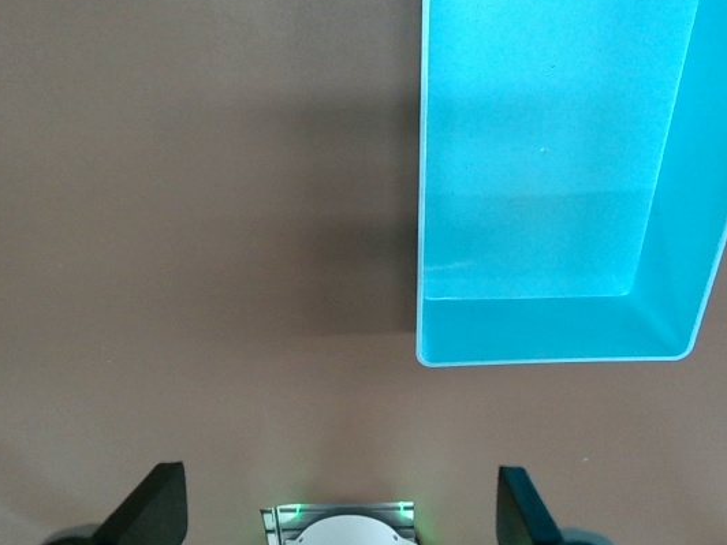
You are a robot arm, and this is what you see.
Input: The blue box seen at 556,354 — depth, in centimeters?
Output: ~45.1 cm
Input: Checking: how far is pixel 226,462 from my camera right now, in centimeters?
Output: ~63.2 cm
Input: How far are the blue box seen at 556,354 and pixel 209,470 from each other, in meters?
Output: ~0.434 m
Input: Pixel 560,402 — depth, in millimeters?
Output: ~591 mm
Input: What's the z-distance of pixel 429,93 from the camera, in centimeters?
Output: ~45.0 cm
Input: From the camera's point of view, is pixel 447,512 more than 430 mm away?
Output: Yes
